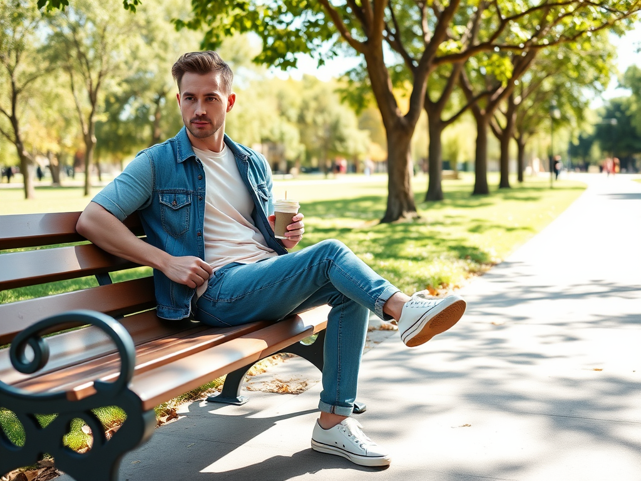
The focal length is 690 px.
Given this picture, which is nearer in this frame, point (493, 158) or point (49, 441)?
point (49, 441)

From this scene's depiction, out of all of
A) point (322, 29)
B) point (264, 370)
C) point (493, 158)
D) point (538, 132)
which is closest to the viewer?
point (264, 370)

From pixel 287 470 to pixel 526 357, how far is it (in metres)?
2.24

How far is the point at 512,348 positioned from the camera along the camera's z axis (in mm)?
4766

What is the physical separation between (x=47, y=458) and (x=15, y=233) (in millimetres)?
1011

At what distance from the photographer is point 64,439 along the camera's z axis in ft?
10.4

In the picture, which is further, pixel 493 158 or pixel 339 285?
pixel 493 158

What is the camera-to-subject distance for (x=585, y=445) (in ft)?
9.93

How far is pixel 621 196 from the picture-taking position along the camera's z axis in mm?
25562

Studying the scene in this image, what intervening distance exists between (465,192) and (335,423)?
30281mm

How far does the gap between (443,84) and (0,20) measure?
18695 millimetres

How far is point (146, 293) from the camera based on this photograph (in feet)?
11.0

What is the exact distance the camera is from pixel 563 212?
18.0 metres

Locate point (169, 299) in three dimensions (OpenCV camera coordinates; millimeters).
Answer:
(-690, 267, 3146)

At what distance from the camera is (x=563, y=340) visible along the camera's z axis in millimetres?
4961

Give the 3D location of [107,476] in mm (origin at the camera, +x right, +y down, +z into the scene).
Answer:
(-624, 692, 2023)

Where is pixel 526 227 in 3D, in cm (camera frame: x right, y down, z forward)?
(406, -26, 1355)

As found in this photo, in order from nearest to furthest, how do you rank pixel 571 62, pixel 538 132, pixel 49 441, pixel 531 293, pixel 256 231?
pixel 49 441
pixel 256 231
pixel 531 293
pixel 571 62
pixel 538 132

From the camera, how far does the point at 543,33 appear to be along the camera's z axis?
15.2 m

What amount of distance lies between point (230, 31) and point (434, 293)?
846 centimetres

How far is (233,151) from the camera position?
3562mm

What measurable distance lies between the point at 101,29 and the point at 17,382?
30.9m

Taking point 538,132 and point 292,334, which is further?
point 538,132
